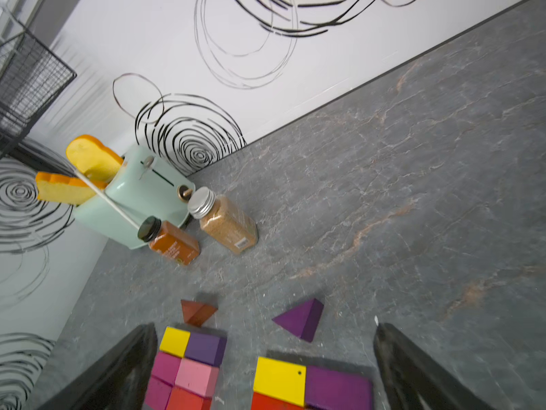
- Figure out the distance from the fingertips to the yellow brick at (280, 379). Use centimetres. Digits only.
= 18.9
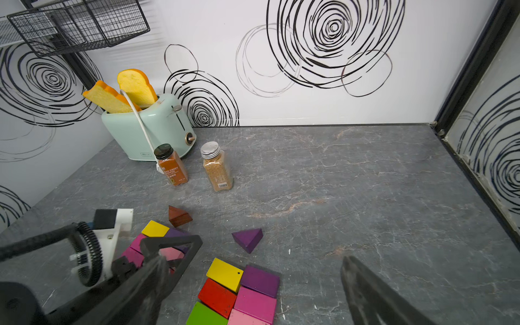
- Figure out the distance from the fingertips to the purple brick at (260, 281). Use centimetres. Digits only.
= 23.7
